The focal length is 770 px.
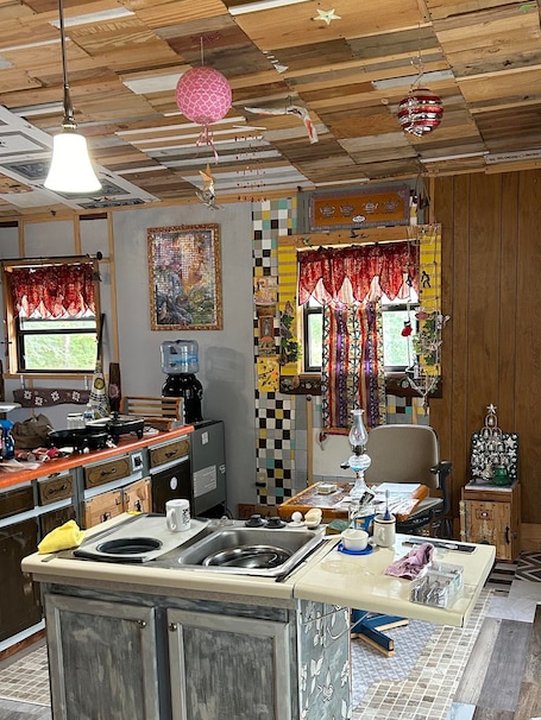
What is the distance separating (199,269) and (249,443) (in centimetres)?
158

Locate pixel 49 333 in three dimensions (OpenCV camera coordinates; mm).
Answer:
(-2110, -247, 7471)

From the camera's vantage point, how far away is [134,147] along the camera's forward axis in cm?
576

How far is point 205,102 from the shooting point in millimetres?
3922

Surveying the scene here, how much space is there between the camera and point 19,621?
4258 millimetres

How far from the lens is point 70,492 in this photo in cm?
469

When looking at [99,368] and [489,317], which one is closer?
[489,317]

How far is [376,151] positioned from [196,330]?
7.41ft

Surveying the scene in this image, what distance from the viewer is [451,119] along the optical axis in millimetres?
4982

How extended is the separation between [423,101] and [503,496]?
9.40 ft

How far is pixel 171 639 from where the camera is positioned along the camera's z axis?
2762 mm

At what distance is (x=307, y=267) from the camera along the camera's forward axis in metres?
6.36

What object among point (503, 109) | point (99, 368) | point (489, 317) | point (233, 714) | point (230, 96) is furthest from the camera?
point (99, 368)

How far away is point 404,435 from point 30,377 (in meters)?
3.84

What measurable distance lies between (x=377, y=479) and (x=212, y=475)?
1.67m

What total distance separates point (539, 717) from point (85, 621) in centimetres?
210

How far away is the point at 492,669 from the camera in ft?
12.7

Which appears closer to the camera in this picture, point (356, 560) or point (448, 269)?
point (356, 560)

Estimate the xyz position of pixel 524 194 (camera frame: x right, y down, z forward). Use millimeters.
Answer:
(1875, -1217, 5677)

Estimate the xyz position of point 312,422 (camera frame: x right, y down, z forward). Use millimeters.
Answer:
(351, 528, 6430)

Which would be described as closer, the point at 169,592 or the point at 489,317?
the point at 169,592

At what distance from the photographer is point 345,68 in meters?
4.40

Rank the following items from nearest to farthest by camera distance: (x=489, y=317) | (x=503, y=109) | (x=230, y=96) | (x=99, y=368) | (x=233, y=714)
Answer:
(x=233, y=714)
(x=230, y=96)
(x=503, y=109)
(x=489, y=317)
(x=99, y=368)
